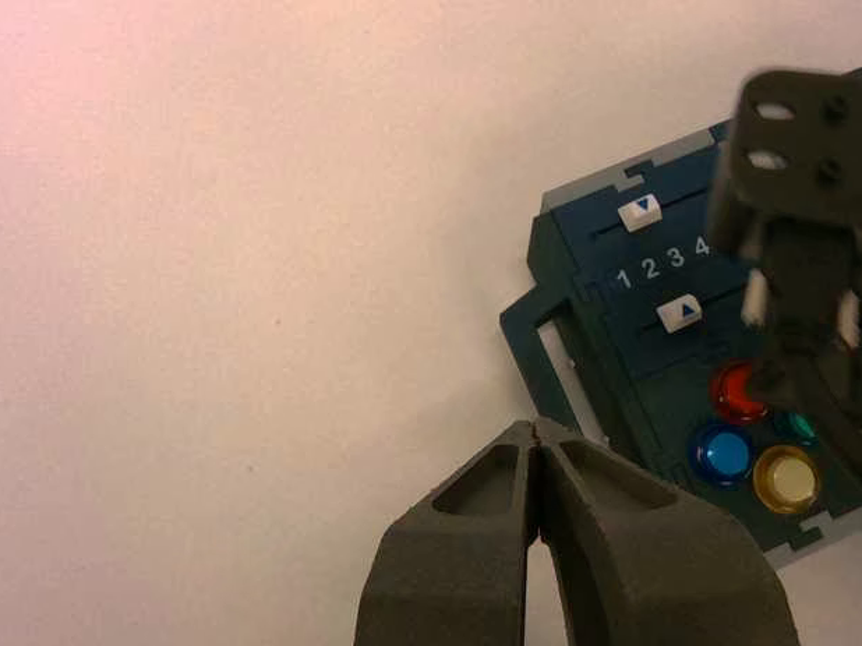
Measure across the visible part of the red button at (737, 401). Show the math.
True span ≈ 3.0 cm
Opposite edges: (725, 367), (746, 423)
Span in the image = √((746 − 725)² + (423 − 367)²) = 60 px
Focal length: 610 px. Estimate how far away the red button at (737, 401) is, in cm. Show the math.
Distance = focal length × true span / span in the image = 610 × 3.0 / 60 = 30.5 cm
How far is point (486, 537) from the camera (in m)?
0.081
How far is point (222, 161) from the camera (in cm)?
41.7
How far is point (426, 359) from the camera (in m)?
0.393
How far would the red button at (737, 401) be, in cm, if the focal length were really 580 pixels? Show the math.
Distance = focal length × true span / span in the image = 580 × 3.0 / 60 = 29.0 cm
